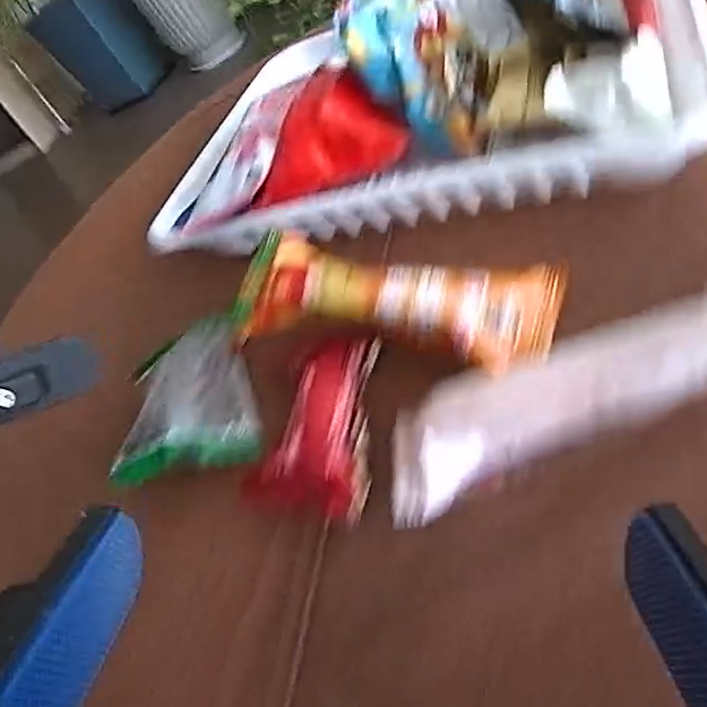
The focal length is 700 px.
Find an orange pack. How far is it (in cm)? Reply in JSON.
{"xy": [414, 304], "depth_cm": 20.7}
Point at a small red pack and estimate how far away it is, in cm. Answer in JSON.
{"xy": [313, 431], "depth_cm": 21.0}
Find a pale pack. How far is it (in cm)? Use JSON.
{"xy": [577, 395], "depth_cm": 17.8}
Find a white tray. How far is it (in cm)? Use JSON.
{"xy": [604, 177], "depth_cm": 23.1}
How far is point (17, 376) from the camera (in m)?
0.187
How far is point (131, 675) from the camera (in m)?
0.197
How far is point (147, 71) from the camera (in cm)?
245.7
